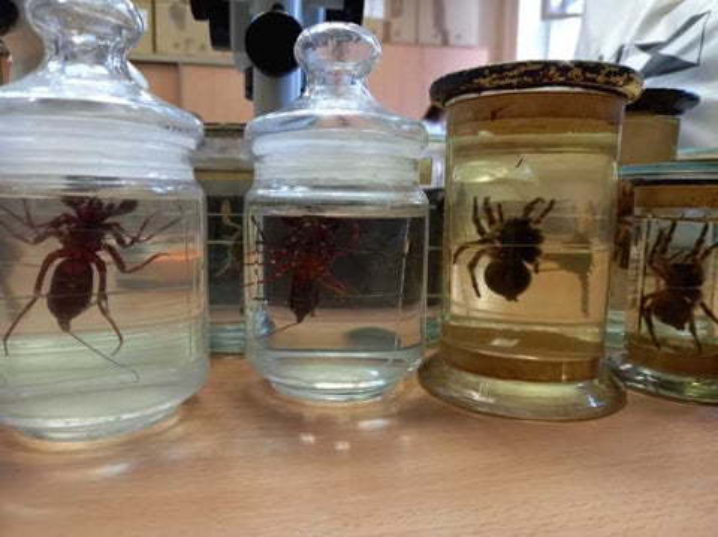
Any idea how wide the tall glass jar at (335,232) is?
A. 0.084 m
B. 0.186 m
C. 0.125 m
A
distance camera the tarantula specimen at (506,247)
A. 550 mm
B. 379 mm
B
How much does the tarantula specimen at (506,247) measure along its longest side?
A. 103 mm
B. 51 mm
B
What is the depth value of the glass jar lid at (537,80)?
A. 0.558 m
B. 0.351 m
B
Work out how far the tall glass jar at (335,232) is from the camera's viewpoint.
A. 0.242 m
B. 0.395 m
B
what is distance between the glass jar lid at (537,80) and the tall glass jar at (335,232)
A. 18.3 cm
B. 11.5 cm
B
